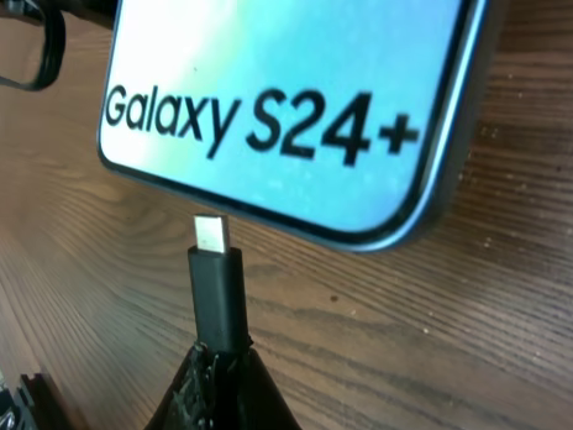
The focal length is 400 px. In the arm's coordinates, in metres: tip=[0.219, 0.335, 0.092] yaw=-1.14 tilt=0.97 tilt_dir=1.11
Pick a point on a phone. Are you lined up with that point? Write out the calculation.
Phone: pixel (290, 105)
Going straight down, the gripper lands at: (403, 351)
Offset right in the image ≈ 0.041 m, after correcting for the viewing angle (in raw pixels, the point is left of the landing spot)
Offset up in the image ≈ 0.037 m
Image right, in the arm's axes = (cos(yaw), sin(yaw)) = (cos(-1.14), sin(-1.14)) = (0.418, -0.909)
Image up, in the arm's axes = (-sin(yaw), cos(yaw)) = (0.909, 0.418)
Move = offset right · image right + offset up · image up = 0.041 · (0.418, -0.909) + 0.037 · (0.909, 0.418) = (0.051, -0.022) m
New position = tip + move = (0.219, 0.335) + (0.051, -0.022) = (0.270, 0.313) m
Distance to move = √(0.051² + (-0.022)²) = 0.056 m
Lined up (within 0.02 m)? 0.056 ≥ 0.02, so no
